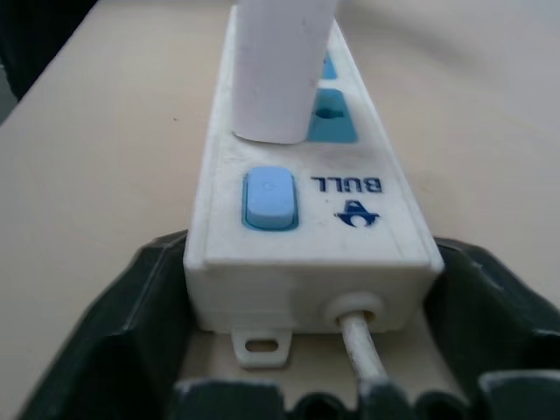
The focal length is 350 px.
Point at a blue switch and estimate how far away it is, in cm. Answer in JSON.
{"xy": [271, 205], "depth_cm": 7.4}
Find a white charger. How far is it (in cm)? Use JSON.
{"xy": [310, 238], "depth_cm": 7.3}
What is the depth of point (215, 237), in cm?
7.1
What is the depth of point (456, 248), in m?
0.075
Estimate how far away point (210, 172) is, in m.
0.085
